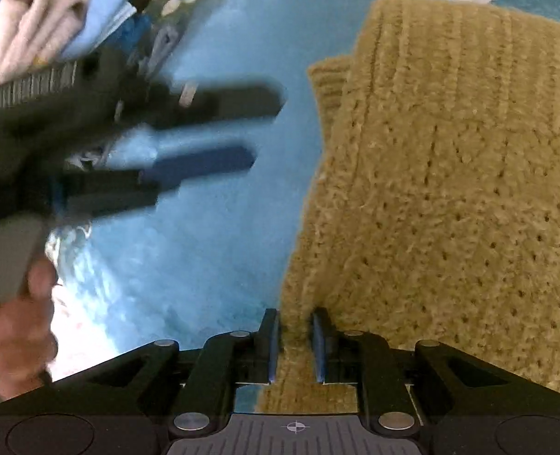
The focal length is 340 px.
the blue flowered bedspread seen at [230, 39] depth estimate: 38.8 centimeters
depth at the point at [243, 189]: 29.0 centimeters
the point at [240, 300] observed depth: 26.0 centimeters
distance camera to the point at [81, 17]: 35.9 centimeters
measured distance the point at [216, 40] to the blue flowered bedspread seen at [230, 39]: 3.0 centimeters
